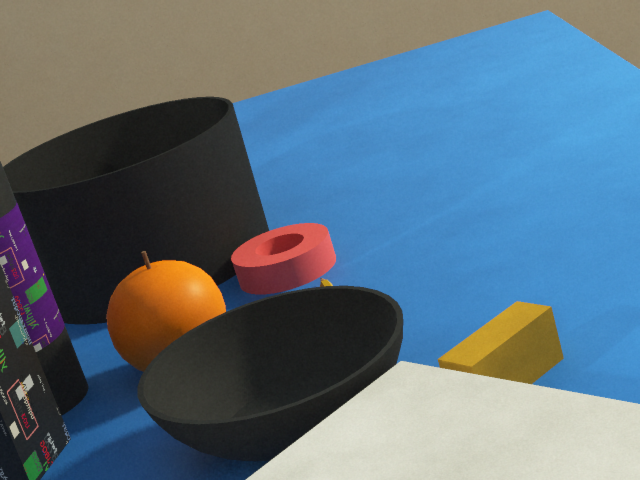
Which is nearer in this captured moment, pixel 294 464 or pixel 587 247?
pixel 294 464

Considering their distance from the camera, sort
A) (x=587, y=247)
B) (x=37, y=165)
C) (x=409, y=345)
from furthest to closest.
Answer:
(x=37, y=165)
(x=587, y=247)
(x=409, y=345)

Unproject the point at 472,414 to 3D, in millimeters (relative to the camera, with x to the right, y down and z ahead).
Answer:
(59, 68, 476)

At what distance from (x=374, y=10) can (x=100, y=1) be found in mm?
730

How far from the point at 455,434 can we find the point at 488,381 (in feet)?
0.128

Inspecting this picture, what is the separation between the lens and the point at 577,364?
22.24 inches

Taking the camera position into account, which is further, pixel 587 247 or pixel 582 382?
pixel 587 247

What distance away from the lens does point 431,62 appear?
1196mm

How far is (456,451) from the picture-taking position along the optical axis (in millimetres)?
454

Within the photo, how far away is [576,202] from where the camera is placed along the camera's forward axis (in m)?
0.750

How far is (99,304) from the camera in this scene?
2.565ft

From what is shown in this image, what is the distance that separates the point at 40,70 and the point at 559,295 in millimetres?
2898

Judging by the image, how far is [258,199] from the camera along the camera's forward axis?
838mm

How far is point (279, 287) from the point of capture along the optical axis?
750 millimetres

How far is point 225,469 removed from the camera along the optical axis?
1.859 ft

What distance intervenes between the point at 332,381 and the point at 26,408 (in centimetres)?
15.2

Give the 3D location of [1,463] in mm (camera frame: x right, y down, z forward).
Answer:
(-156, 109, 599)
